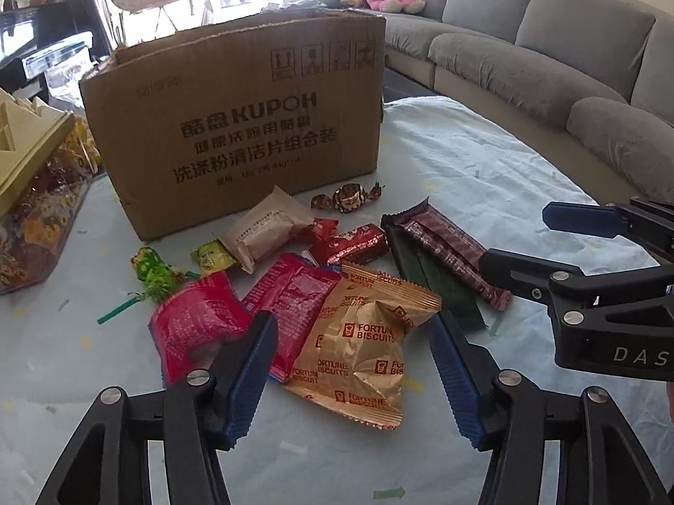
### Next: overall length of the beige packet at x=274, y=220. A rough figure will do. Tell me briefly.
6 cm or so.

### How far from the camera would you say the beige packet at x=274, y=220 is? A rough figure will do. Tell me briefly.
Around 21 cm.

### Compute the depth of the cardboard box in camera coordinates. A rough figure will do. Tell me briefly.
19 cm.

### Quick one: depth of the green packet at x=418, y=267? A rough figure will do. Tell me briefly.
I'd estimate 20 cm.

